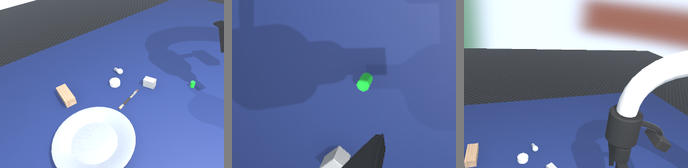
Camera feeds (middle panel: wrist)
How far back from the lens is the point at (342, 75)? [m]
Roughly 0.285 m from the viewpoint.
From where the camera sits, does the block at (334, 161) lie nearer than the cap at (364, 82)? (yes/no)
no
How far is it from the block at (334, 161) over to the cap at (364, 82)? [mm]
roughly 124 mm
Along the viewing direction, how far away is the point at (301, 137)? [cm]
Somewhere near 35.2 cm.
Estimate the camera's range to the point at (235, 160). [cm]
Approximately 44.7 cm.
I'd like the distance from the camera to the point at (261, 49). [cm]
Depth: 30.8 cm.
